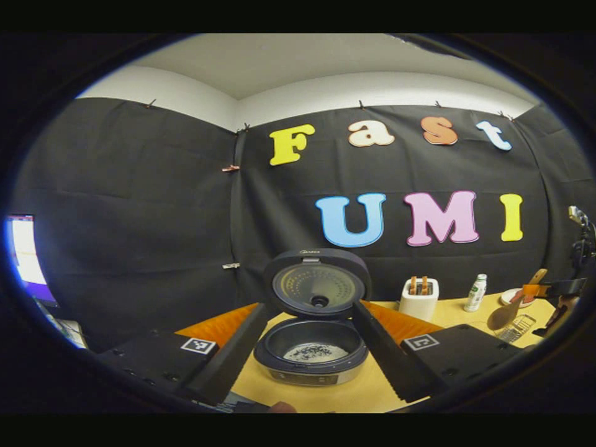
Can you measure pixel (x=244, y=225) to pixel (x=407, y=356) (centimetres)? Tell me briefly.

approx 118.9 centimeters

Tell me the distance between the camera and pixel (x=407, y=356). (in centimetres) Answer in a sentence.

It's about 6.0 centimeters away.

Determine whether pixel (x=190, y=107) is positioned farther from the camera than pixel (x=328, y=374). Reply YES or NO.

YES

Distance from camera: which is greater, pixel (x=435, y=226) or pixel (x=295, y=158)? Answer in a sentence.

That's pixel (x=295, y=158).

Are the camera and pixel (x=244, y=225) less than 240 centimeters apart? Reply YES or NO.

YES

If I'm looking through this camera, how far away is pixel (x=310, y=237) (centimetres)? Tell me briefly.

About 102.9 centimeters from the camera.

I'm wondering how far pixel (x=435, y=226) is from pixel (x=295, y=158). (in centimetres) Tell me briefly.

Somewhere around 84.1 centimeters.

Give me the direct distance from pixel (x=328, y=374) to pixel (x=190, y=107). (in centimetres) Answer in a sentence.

My estimate is 180.4 centimeters.

